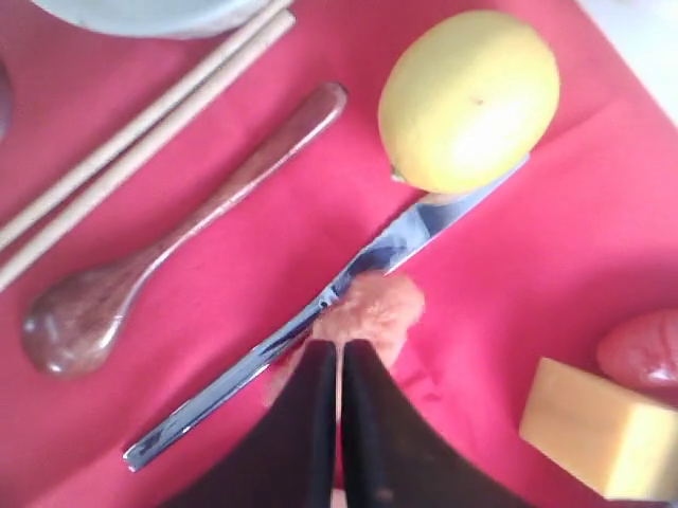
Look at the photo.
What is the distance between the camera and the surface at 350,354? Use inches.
4.2

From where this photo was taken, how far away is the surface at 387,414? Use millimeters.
84

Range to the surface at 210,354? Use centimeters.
22.6

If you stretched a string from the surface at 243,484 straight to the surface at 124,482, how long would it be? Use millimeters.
194

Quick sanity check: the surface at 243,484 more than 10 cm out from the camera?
nope

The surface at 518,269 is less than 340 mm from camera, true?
yep

